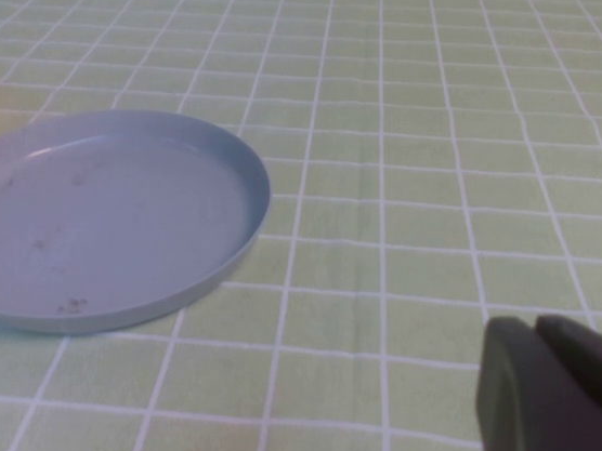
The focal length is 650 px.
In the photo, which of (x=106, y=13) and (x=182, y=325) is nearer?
(x=182, y=325)

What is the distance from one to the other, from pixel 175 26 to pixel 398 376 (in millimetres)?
465

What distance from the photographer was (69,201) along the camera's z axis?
0.386 metres

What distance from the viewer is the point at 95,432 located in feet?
0.862

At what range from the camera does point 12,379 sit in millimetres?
282

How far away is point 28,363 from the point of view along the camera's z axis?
0.950ft

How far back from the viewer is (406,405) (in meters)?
0.281

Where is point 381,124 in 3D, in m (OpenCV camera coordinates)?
(0.060, -0.075, 0.493)

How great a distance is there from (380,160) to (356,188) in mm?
41

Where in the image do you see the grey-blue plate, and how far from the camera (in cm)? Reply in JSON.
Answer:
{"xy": [105, 215], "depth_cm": 37.7}

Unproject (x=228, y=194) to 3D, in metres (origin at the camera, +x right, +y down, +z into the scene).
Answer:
(-0.044, -0.019, 0.398)

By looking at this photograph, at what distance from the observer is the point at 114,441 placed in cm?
25.9

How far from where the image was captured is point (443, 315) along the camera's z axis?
32.8 cm

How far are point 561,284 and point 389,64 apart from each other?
0.974 feet

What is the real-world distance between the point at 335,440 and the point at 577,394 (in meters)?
0.190

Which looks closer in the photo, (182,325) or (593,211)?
(182,325)

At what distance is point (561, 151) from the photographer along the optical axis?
46.9 centimetres

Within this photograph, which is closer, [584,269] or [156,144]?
[584,269]
